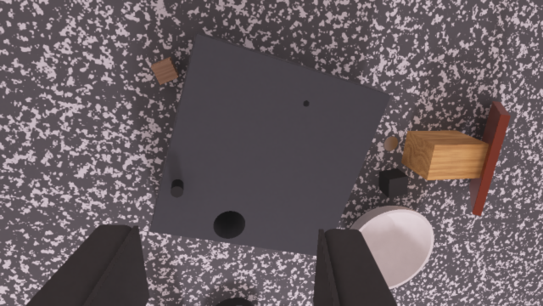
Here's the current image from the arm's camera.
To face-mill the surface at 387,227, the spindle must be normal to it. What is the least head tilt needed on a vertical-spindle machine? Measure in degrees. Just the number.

0

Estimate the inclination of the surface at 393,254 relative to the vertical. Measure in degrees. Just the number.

43

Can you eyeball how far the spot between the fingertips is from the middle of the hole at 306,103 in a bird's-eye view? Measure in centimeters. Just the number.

11.0

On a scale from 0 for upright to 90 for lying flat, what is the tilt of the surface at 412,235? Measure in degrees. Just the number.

36

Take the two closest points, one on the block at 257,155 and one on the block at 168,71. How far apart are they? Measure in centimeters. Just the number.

0.7

